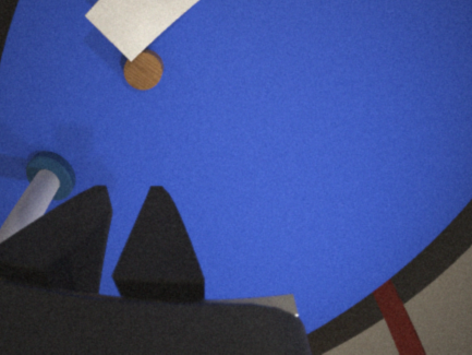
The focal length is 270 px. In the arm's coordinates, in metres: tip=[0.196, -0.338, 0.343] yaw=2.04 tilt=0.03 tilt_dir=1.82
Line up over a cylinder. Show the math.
Cylinder: pixel (144, 70)
Where the gripper would land: (175, 54)
Gap right in the image: about -0.037 m
Gap up in the image: about -0.014 m
Image right, in the arm's axes = (cos(yaw), sin(yaw)) = (cos(2.04), sin(2.04)) = (-0.452, 0.892)
Image up, in the arm's axes = (-sin(yaw), cos(yaw)) = (-0.892, -0.452)
Move = gap right * image right + gap up * image up = -0.037 * (-0.452, 0.892) + (-0.014) * (-0.892, -0.452) = (0.029, -0.027) m
Goal = tip + move = (0.196, -0.338) + (0.029, -0.027) = (0.225, -0.365) m
Length of the move = sqrt(0.029^2 + (-0.027)^2) = 0.040 m
Lined up before moving (within 0.02 m)? 0.040 >= 0.02, so no
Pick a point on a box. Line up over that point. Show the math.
Box: pixel (142, 6)
Where the gripper would land: (175, 54)
Gap right in the image: about -0.024 m
Gap up in the image: about 0.065 m
Image right, in the arm's axes = (cos(yaw), sin(yaw)) = (cos(2.04), sin(2.04)) = (-0.452, 0.892)
Image up, in the arm's axes = (-sin(yaw), cos(yaw)) = (-0.892, -0.452)
Move = gap right * image right + gap up * image up = -0.024 * (-0.452, 0.892) + 0.065 * (-0.892, -0.452) = (-0.047, -0.051) m
Goal = tip + move = (0.196, -0.338) + (-0.047, -0.051) = (0.149, -0.389) m
Length of the move = sqrt((-0.047)^2 + (-0.051)^2) = 0.069 m
Lined up before moving (within 0.02 m)? 0.069 >= 0.02, so no
